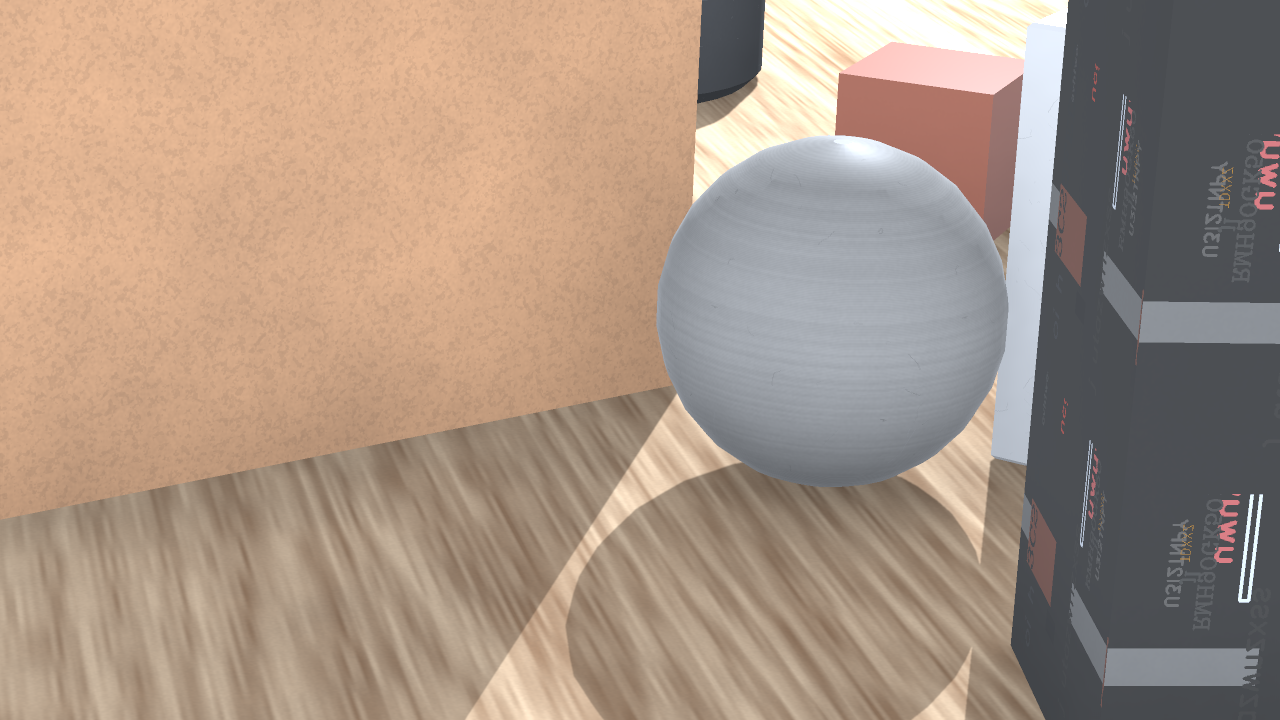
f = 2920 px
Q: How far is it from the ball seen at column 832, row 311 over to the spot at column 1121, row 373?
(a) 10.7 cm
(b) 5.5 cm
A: a
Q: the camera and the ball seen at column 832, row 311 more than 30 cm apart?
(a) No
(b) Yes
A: b
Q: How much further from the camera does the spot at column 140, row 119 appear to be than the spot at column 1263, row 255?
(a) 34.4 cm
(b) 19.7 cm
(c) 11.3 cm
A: c
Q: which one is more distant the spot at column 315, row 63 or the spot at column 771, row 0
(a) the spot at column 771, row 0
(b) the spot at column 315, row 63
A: a
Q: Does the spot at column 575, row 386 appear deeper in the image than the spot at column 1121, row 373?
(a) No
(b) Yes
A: b
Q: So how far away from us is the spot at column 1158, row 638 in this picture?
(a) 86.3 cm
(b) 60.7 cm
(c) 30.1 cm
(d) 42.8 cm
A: d
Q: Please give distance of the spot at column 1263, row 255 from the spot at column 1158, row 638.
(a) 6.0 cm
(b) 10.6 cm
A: a
